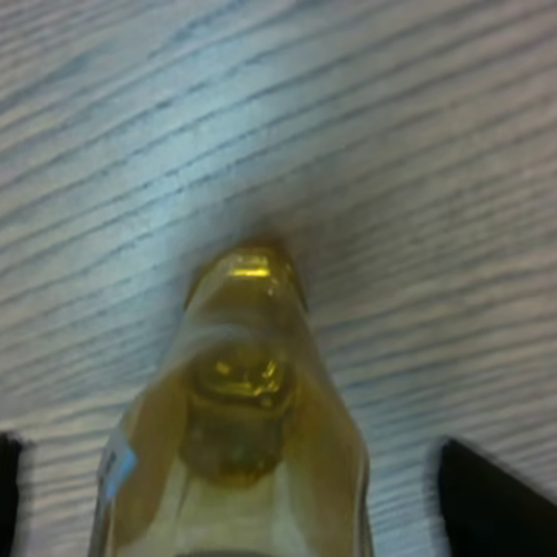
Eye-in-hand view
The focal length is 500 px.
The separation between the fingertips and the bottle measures 0.9 inches.
